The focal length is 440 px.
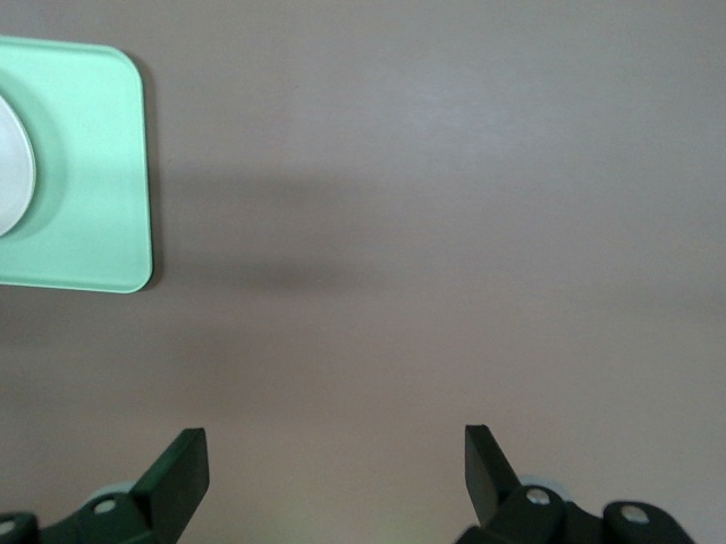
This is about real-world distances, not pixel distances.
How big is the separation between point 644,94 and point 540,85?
0.11m

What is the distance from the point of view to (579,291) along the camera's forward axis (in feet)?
1.72

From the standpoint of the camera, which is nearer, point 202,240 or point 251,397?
point 202,240

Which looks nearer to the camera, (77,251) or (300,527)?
(77,251)

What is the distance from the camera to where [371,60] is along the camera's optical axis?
454 millimetres

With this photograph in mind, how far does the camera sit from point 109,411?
0.58 meters

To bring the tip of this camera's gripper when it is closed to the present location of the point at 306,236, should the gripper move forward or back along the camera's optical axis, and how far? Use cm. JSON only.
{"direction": "forward", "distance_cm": 34.5}

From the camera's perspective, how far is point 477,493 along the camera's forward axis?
13.4cm

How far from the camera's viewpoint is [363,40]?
448 millimetres

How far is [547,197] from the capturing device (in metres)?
0.49

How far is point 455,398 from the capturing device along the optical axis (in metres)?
0.57

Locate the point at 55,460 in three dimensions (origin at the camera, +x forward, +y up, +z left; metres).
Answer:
(0.605, -0.261, 0.433)

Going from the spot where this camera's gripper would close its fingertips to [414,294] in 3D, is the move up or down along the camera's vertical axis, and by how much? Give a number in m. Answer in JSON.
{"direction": "up", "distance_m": 0.035}

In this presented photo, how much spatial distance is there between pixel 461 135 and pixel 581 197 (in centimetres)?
15.4

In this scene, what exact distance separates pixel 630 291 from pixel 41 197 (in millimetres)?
693

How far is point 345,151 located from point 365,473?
42.8 centimetres

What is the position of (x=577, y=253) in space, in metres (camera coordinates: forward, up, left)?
(0.510, 0.024, -0.247)

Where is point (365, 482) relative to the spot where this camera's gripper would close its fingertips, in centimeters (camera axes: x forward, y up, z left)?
(44.4, -23.0, -1.1)

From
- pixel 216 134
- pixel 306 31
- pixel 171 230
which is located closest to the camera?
pixel 306 31

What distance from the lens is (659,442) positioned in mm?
582

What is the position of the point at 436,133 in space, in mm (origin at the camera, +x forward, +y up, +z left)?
(473, 152, -76)

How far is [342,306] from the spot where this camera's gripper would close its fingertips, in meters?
0.37

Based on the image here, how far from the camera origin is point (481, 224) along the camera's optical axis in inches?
19.74

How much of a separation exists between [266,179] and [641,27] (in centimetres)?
42.0

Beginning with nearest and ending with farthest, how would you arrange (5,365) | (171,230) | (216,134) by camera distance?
1. (216,134)
2. (171,230)
3. (5,365)

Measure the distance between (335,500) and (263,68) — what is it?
56.3 centimetres

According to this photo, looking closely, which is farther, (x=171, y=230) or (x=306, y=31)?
(x=171, y=230)
